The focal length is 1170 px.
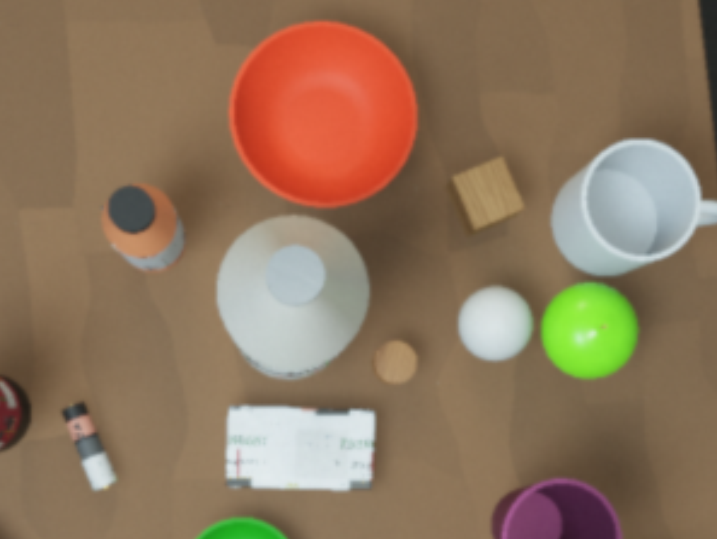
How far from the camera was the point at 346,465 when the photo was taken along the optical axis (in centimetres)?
87.8

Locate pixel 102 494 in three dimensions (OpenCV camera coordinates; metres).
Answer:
(-0.194, 0.170, 0.886)

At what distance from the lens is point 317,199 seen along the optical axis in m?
0.891

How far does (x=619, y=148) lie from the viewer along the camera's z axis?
2.803ft

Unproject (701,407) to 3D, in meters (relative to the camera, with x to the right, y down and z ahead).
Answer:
(0.275, 0.110, 0.925)

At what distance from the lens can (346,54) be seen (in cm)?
91.9

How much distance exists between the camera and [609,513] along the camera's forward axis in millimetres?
799

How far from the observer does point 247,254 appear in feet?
2.158

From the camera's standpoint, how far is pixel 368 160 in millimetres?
921

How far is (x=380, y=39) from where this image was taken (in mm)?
944

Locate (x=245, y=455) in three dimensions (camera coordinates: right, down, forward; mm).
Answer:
(-85, 139, 874)

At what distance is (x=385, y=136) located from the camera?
920 mm
